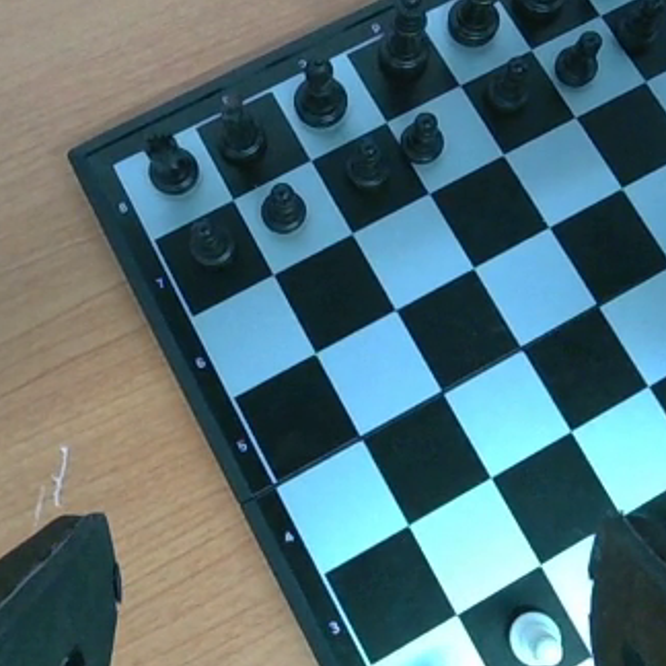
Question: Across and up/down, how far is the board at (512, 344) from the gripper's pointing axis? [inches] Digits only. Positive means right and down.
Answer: [+2.2, +2.6]

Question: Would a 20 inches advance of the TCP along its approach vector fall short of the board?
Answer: No.

